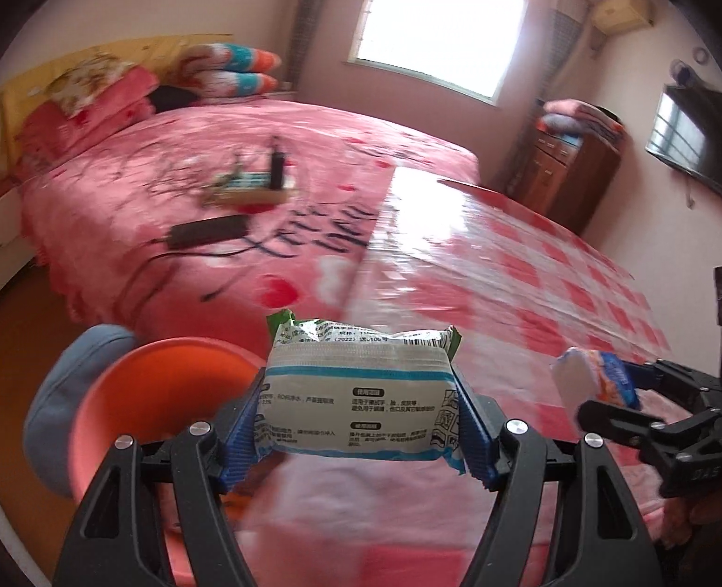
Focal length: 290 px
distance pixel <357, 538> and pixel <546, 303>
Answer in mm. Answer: 299 millimetres
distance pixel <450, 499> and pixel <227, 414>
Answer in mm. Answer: 124 millimetres
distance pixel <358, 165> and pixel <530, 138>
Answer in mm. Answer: 2136 millimetres
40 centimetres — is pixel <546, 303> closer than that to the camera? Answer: yes
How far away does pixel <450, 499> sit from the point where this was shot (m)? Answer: 0.120 metres
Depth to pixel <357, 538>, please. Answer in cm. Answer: 9.9 centimetres
